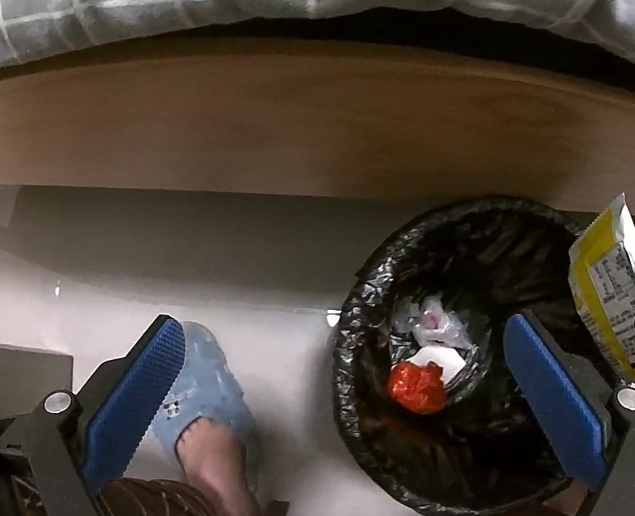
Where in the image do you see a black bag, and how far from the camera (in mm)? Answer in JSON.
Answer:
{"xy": [366, 305], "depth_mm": 290}

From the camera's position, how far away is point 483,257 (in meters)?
0.402

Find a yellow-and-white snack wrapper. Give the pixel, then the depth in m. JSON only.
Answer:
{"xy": [615, 298], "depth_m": 0.166}

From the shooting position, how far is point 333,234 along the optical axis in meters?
0.584

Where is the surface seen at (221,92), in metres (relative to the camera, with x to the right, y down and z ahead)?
(-0.053, -0.088, 0.198)

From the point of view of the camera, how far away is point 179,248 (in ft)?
1.895

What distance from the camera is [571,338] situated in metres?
0.356

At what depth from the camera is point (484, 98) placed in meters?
0.188

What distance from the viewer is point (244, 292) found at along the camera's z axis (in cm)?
56.3

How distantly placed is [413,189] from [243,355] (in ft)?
1.159

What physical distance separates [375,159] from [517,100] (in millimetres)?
106

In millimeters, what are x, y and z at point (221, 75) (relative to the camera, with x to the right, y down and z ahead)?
(-50, -91, 183)

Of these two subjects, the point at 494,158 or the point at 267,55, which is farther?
the point at 494,158

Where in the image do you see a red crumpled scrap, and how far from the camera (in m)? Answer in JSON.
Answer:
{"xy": [415, 386], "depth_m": 0.487}

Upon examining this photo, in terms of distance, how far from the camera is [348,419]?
280 millimetres

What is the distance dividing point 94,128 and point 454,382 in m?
0.504

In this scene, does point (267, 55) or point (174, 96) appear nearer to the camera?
point (267, 55)

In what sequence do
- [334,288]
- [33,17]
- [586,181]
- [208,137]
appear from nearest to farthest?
[33,17] < [208,137] < [586,181] < [334,288]

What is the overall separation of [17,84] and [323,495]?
22.82 inches

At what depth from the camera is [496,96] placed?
0.604ft
